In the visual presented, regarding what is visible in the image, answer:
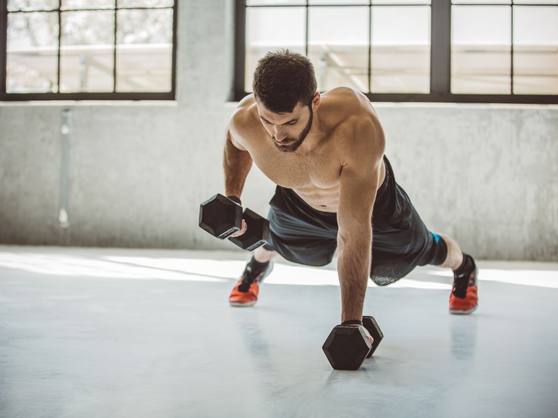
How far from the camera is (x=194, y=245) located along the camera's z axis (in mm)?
4218

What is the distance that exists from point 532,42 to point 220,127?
2.52 m

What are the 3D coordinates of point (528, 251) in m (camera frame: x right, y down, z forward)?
(1.82, 0.31, 3.84)

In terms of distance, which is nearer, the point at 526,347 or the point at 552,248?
the point at 526,347

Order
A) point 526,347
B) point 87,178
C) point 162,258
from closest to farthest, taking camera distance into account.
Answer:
point 526,347 < point 162,258 < point 87,178

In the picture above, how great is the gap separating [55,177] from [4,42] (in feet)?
4.33

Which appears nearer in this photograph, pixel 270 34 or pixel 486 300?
pixel 486 300

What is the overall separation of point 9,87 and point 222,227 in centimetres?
402

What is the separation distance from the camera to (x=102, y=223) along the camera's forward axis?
433cm

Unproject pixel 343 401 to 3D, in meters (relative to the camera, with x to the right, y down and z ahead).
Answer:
(0.14, 0.41, 1.14)

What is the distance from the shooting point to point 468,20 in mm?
4098

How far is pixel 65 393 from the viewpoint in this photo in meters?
1.17

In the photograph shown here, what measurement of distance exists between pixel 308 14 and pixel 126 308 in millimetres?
2998

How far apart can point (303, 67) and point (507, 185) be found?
3.02 metres

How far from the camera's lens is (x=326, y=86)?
173 inches

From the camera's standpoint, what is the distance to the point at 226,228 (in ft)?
5.06

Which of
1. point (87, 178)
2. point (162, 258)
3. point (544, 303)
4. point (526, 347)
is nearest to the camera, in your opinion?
point (526, 347)

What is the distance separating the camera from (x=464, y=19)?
4102 millimetres

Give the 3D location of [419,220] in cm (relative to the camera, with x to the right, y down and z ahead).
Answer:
(50, 4, 189)

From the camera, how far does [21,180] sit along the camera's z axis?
4437 millimetres

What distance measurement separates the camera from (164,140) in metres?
4.25

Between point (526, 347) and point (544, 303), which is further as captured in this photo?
point (544, 303)

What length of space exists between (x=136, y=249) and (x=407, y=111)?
2349 millimetres
